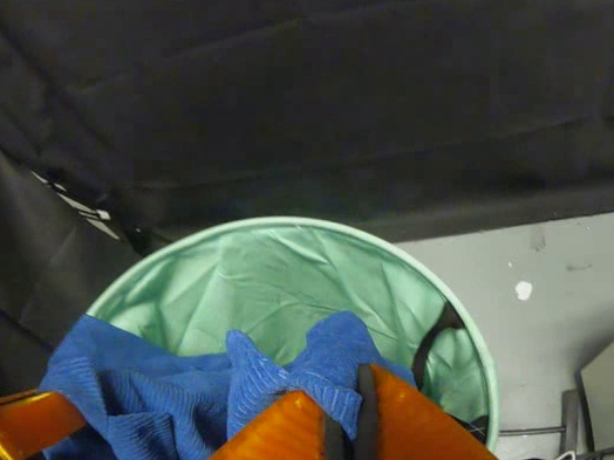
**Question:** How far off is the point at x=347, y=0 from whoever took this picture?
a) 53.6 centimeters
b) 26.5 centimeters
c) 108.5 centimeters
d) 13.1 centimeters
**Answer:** a)

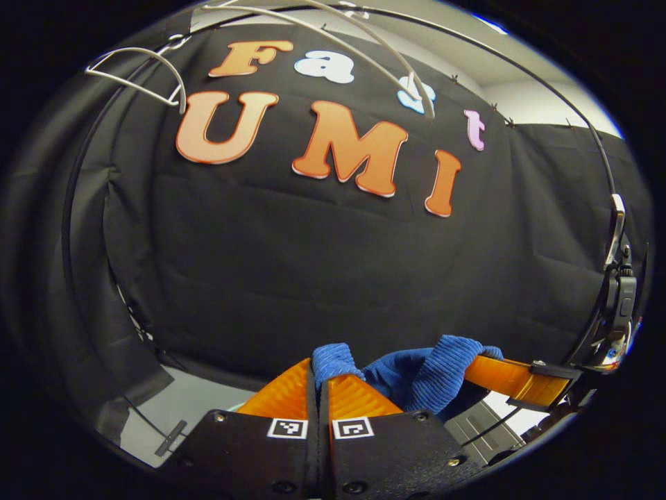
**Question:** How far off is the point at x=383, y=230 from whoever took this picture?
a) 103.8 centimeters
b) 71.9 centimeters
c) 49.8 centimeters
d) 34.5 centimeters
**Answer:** b)

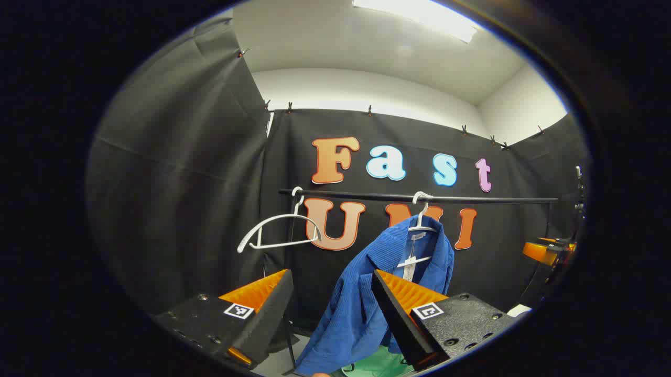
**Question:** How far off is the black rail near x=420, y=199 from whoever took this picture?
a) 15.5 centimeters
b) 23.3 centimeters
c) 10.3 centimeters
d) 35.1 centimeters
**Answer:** d)

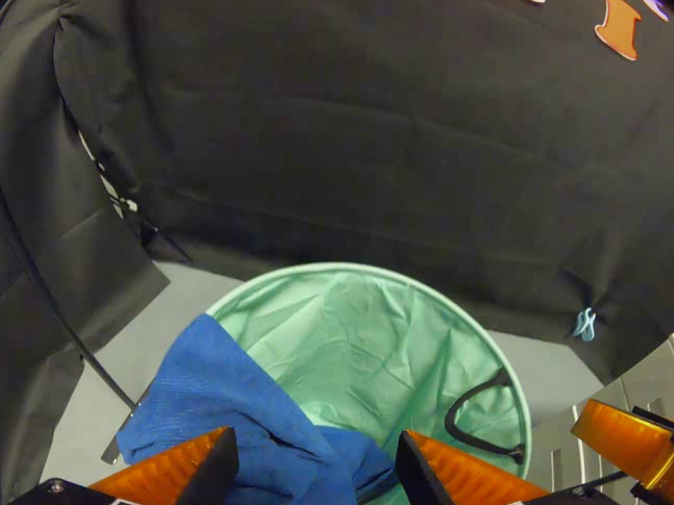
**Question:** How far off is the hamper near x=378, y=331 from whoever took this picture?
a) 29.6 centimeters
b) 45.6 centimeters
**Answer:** b)

